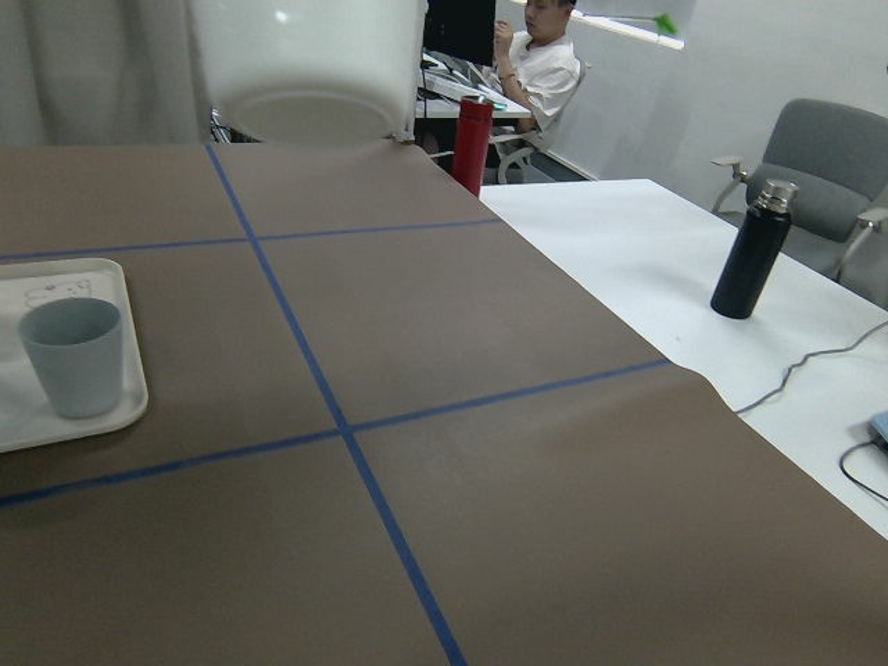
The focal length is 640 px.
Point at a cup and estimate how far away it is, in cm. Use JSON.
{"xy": [72, 339], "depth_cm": 56.0}
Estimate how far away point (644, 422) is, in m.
0.65
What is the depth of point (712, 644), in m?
0.45
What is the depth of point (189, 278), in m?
0.78
